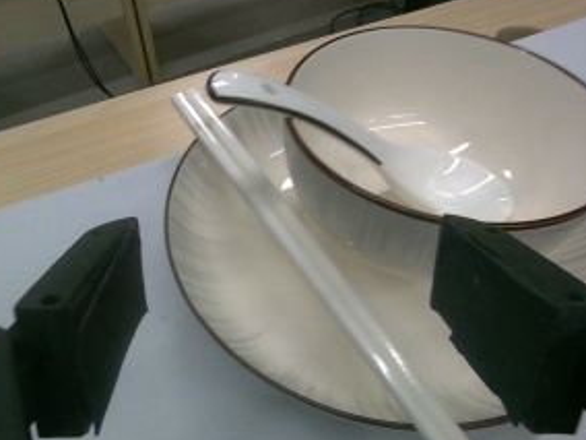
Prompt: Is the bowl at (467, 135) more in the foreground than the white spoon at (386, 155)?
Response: No

